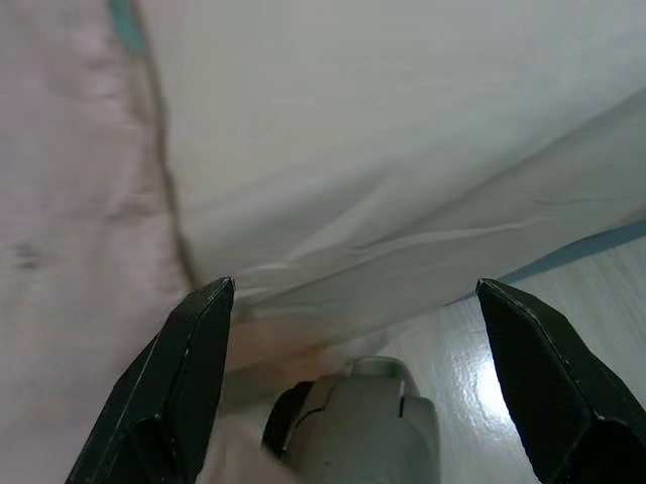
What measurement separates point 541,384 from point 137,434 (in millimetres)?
75

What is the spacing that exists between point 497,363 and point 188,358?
0.073 metres

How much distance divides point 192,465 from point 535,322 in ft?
0.245

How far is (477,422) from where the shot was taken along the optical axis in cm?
52.0

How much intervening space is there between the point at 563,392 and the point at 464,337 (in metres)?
0.515

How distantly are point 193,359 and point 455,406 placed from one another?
1.737 feet

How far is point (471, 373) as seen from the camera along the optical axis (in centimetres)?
54.3

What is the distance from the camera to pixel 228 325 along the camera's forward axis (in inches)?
4.26

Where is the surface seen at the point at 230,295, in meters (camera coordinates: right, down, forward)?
(-0.025, 0.016, 0.111)

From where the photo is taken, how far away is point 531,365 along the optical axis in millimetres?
85

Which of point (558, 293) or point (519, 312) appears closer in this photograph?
point (519, 312)

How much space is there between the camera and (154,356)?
78 mm

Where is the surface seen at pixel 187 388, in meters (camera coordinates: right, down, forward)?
(-0.026, 0.029, 0.077)

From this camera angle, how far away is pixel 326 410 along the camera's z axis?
0.232 metres

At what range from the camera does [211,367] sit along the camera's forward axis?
3.60 inches

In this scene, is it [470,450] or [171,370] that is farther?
[470,450]

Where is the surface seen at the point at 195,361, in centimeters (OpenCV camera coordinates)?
(-2.6, 2.5, 8.2)

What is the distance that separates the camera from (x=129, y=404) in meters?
0.069

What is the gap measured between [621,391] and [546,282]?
54.0cm

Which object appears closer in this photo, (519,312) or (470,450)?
(519,312)

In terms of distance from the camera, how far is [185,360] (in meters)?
0.078
